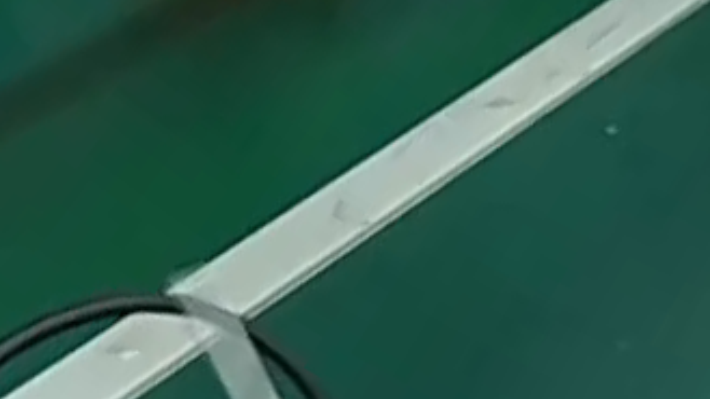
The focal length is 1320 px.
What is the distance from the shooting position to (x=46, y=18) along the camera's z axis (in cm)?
137.8

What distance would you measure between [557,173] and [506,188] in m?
0.031

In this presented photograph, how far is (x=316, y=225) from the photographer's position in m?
0.687

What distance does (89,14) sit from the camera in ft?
4.491

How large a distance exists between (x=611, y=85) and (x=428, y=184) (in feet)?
0.405

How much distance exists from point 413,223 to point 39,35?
2.687 ft

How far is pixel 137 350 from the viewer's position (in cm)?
65.1

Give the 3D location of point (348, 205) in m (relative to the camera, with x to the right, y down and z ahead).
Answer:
(-0.003, 0.003, 0.692)

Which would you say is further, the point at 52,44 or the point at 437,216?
the point at 52,44

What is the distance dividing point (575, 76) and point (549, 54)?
1.9 cm

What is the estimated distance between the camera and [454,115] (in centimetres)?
73.3

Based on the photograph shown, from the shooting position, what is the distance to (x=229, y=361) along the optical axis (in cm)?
39.1

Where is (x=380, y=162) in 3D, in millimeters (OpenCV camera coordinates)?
(14, -19, 702)

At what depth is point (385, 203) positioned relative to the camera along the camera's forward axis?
0.691 m

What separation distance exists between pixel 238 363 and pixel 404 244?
0.919 ft

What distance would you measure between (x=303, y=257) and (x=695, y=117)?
218 mm

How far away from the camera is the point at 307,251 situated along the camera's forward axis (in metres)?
0.679

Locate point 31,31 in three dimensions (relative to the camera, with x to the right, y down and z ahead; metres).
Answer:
(-0.326, -0.170, 1.394)

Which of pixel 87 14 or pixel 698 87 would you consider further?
pixel 87 14

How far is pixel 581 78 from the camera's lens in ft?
2.423
